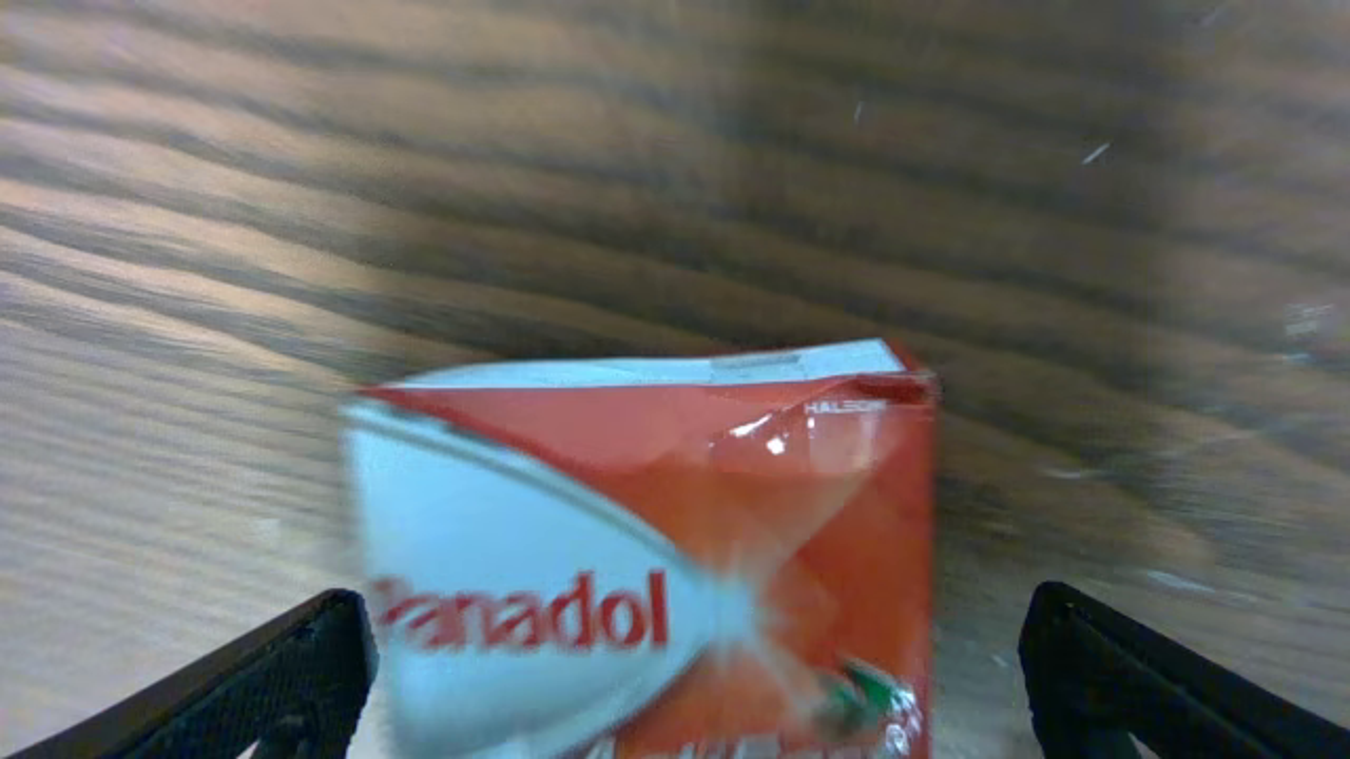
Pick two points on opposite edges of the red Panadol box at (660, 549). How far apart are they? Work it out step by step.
Real span ≈ 6.6 cm
Edge pixels: (363, 549), (931, 549)
Apparent span = 931 − 363 = 568 px
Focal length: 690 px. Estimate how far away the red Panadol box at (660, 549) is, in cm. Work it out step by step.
Distance from the camera = focal length × real span ÷ apparent span = 690 × 6.6 ÷ 568 = 8.0 cm
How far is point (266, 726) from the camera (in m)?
0.07
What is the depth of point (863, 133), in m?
0.10
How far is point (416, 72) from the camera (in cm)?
11.1
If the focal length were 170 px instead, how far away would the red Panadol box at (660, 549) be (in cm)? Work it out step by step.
Distance from the camera = focal length × real span ÷ apparent span = 170 × 6.6 ÷ 568 = 2.0 cm
